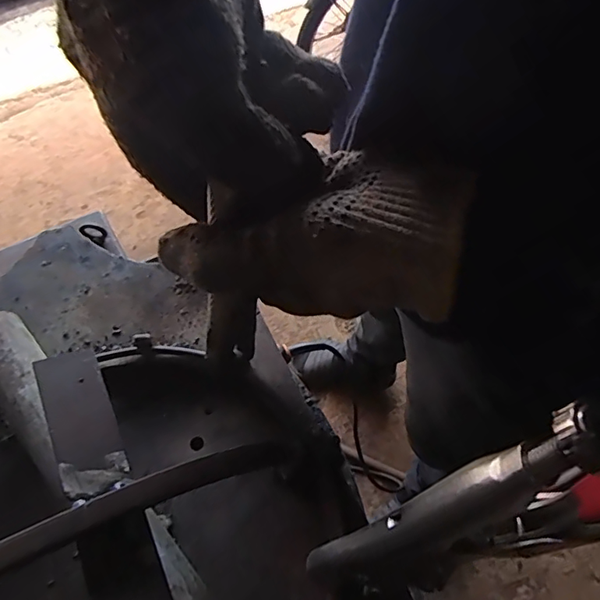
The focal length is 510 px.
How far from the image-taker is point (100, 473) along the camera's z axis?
20.5 cm

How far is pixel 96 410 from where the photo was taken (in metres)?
0.219

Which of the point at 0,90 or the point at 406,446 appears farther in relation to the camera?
the point at 0,90

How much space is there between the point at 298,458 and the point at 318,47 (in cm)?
165.8

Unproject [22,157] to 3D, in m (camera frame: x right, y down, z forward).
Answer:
(-0.970, -0.501, 1.792)

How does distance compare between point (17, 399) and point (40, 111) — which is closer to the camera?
point (17, 399)

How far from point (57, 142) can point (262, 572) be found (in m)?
1.914

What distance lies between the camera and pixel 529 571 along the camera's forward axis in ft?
3.305

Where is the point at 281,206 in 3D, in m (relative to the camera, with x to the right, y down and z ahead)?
(-0.008, -0.041, 0.224)

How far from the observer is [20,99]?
6.773 ft

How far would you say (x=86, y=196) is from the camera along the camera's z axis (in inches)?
63.20

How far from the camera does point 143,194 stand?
1565mm

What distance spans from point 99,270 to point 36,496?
15.3cm

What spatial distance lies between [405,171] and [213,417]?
0.184 metres

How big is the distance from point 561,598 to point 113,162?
1.681m

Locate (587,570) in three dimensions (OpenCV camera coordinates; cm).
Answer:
(56.6, 53.2, 100.6)

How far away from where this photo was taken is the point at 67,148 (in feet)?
5.898

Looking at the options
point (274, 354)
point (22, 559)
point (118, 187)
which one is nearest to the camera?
point (22, 559)

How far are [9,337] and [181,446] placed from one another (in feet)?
0.376

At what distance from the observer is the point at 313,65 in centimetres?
23.1

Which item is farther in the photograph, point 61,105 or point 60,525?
point 61,105

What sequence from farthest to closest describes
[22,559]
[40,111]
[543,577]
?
[40,111] → [543,577] → [22,559]

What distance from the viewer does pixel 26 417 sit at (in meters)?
0.259
